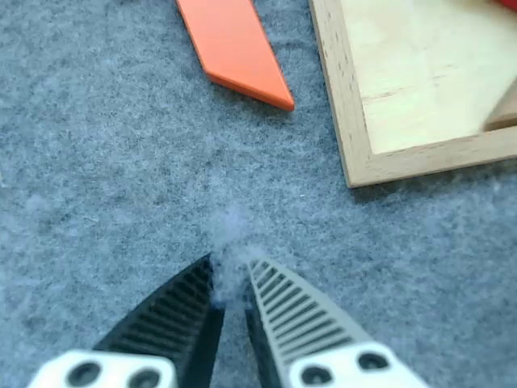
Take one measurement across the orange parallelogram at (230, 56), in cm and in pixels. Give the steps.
Actual span ≈ 2.5 cm
Opposite edges: (203, 68), (268, 40)
Apparent span = sqrt((268 - 203)^2 + (68 - 40)^2) = 71 px
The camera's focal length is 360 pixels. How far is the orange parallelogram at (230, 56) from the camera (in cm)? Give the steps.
Distance = focal length * actual span / apparent span = 360 * 2.5 / 71 = 12.7 cm
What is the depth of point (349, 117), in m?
0.122
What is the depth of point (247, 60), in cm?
12.7
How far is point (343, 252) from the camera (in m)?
0.127
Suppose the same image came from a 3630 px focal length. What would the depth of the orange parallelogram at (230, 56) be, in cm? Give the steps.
Distance = focal length * actual span / apparent span = 3630 * 2.5 / 71 = 127.8 cm
